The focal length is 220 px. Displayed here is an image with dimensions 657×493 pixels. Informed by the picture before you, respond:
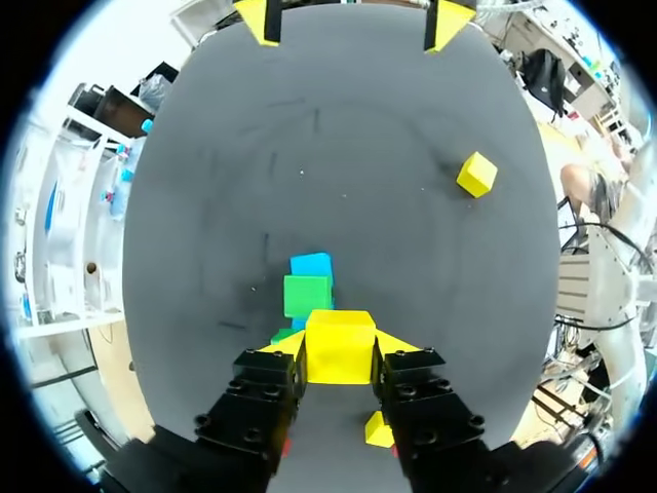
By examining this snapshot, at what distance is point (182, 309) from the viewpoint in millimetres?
215

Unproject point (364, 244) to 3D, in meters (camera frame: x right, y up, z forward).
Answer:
(0.025, 0.006, 0.202)

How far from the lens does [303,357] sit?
3.39 inches

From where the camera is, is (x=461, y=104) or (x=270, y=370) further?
(x=461, y=104)

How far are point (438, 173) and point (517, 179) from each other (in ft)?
0.396

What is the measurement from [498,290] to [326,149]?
0.242 meters

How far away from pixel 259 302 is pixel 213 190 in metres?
0.143

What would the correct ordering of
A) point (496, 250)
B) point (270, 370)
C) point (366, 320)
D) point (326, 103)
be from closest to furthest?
point (270, 370) < point (366, 320) < point (496, 250) < point (326, 103)

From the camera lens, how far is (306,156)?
0.212 m

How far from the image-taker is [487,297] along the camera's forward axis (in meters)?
0.189

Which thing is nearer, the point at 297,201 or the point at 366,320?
the point at 366,320

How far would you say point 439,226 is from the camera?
7.76 inches

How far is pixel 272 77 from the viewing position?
22.5cm

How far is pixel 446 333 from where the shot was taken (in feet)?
0.625

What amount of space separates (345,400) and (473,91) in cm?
43.3

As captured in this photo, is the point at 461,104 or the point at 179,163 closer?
the point at 461,104

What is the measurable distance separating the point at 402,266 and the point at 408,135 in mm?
143

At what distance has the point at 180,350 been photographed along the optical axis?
21.2cm

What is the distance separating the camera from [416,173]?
202 mm

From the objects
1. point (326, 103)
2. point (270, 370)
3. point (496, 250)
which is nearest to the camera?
point (270, 370)

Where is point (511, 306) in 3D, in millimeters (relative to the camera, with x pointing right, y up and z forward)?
(201, -64, 185)

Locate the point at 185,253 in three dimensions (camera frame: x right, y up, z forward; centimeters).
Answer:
(-18.9, -0.3, 21.8)

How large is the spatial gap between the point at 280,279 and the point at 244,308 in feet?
0.175
